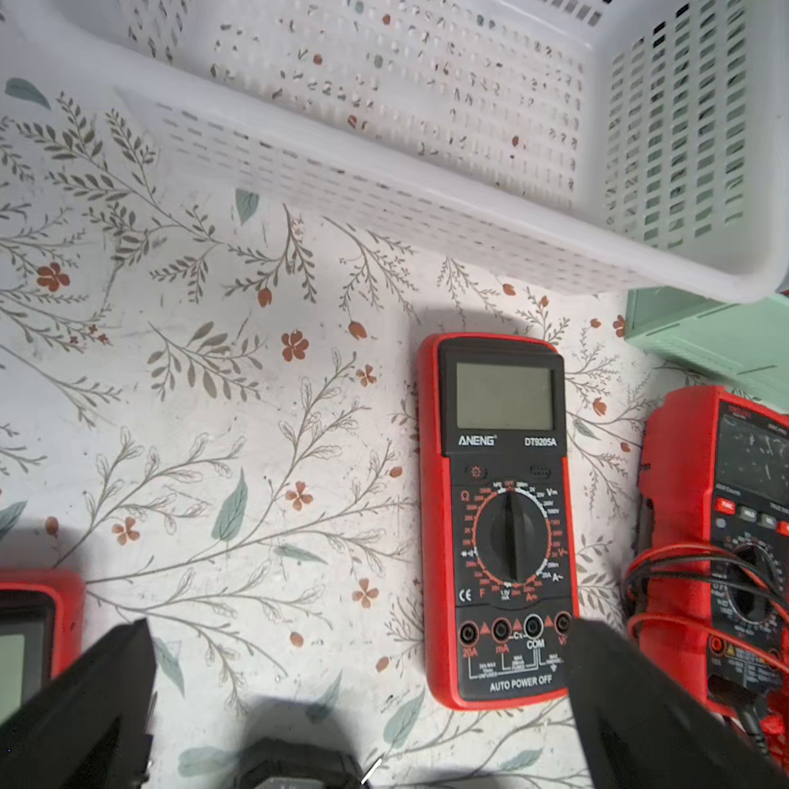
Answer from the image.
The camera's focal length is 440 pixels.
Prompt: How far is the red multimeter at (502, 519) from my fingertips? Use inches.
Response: Distance is 7 inches.

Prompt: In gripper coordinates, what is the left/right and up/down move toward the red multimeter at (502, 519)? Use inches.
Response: It's 3 inches right and 3 inches down in the gripper's frame.

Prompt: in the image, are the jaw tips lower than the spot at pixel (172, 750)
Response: No.

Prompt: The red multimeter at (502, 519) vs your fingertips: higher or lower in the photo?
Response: In the photo, the red multimeter at (502, 519) appears higher than the fingertips.

